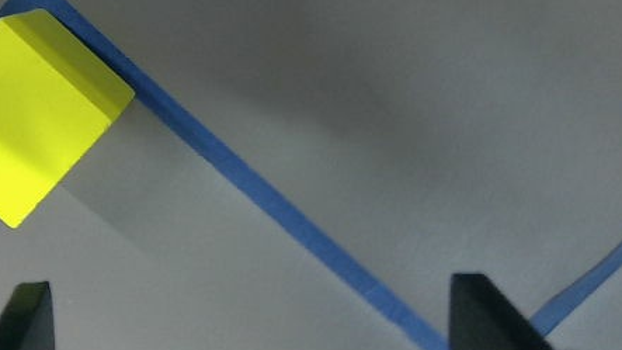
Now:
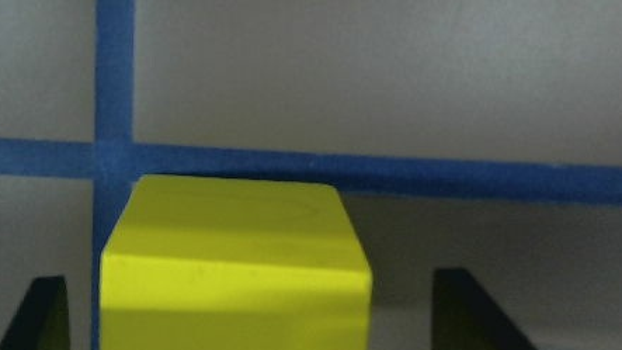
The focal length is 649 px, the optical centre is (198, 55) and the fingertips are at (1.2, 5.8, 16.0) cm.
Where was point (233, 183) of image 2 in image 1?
[86, 49]
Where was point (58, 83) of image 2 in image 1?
out of view
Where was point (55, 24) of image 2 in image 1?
out of view
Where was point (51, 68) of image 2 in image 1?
out of view
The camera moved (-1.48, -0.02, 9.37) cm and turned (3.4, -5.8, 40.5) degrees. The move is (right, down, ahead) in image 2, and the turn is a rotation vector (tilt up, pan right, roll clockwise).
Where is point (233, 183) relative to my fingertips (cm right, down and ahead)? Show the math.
In image 1: (86, 49)
Lens distortion: small
Without the rotation = (86, 49) rotated by (-3.4, 5.8, -40.5) degrees = (183, 136)
Parallax in x = 183 − 233 = -50 px
Pixels from centre = 183 − 198 = -15 px
Depth = (focal length × move right − pixels from centre × move ahead) / parallax = (649 × (-1.48) − (-15) × 9.37) / (-50) = (-960.52 − (-140.55)) / (-50) = -819.97 / (-50) = 16.4 cm
Right of the camera = (x − centre x) × depth / focal length = (233 − 198) × 16.4 / 649 = 0.9 cm
Down from the camera = (y − centre y) × depth / focal length = (183 − 55) × 16.4 / 649 = 3.2 cm
From the fingertips = (right, down, depth) − fingertips = (0.9, 3.2, 16.4) − (1.2, 5.8, 16.0) = (-0.3, -2.6, 0.4) cm
Between the fingers? no
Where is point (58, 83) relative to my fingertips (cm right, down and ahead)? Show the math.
In image 1: out of view, so can't triangulate
Depth ≈ 16.9 cm
Right of the camera = (x − centre x) × depth / focal length = (58 − 198) × 16.9 / 649 = -3.6 cm
Down from the camera = (y − centre y) × depth / focal length = (83 − 55) × 16.9 / 649 = 0.7 cm
From the fingertips = (right, down, depth) − fingertips = (-3.6, 0.7, 16.9) − (1.2, 5.8, 16.0) = (-4.8, -5.1, 0.9) cm
Between the fingers? no
